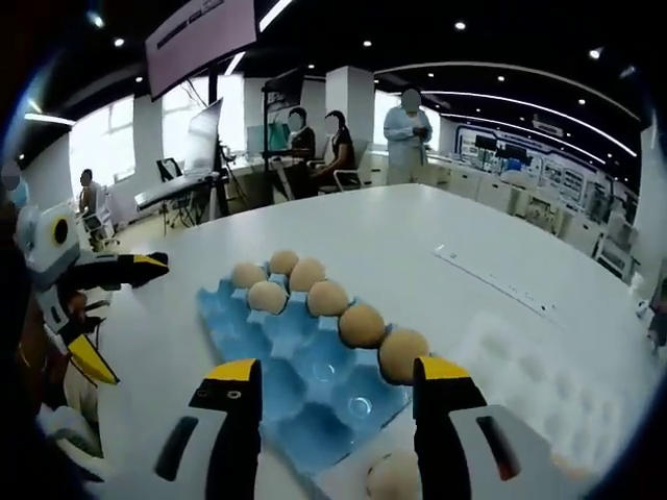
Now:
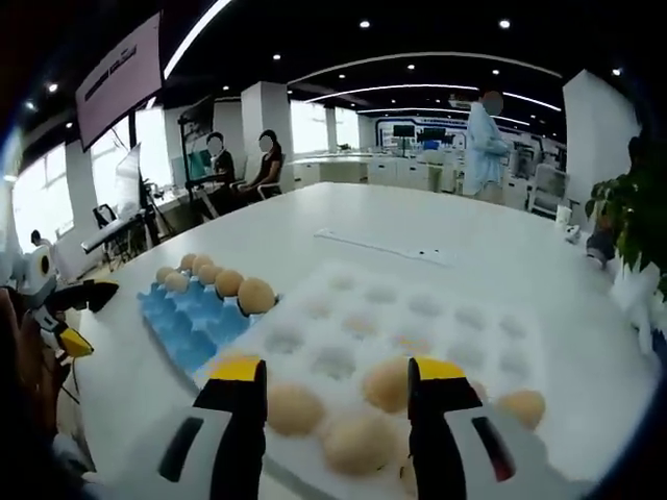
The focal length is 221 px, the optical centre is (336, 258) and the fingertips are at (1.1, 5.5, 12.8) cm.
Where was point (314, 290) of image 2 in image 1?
[471, 352]
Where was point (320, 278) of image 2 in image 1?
[474, 335]
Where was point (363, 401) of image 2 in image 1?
out of view
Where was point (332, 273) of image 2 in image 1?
[485, 329]
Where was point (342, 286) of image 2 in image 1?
[499, 352]
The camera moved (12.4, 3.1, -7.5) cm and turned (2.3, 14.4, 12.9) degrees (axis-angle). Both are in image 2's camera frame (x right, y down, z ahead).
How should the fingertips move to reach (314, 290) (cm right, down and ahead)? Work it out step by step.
In image 1: (471, 352)
Lens distortion: too large to triangulate
Estimated depth ≈ 25.9 cm
Right of the camera = (x − centre x) × depth ÷ focal length = (314 − 336) × 25.9 ÷ 221 = -2.6 cm
Down from the camera = (y − centre y) × depth ÷ focal length = (290 − 258) × 25.9 ÷ 221 = 3.8 cm
Offset = (right, down, depth) − fingertips = (-2.6, 3.8, 25.9) − (1.1, 5.5, 12.8) = (-3.7, -1.7, 13.1) cm
Between the fingers? no
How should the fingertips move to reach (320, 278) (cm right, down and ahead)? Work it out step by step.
In image 1: (474, 335)
Lens distortion: too large to triangulate
Estimated depth ≈ 27.9 cm
Right of the camera = (x − centre x) × depth ÷ focal length = (320 − 336) × 27.9 ÷ 221 = -2.0 cm
Down from the camera = (y − centre y) × depth ÷ focal length = (278 − 258) × 27.9 ÷ 221 = 2.5 cm
Offset = (right, down, depth) − fingertips = (-2.0, 2.5, 27.9) − (1.1, 5.5, 12.8) = (-3.1, -3.0, 15.1) cm
Between the fingers? no
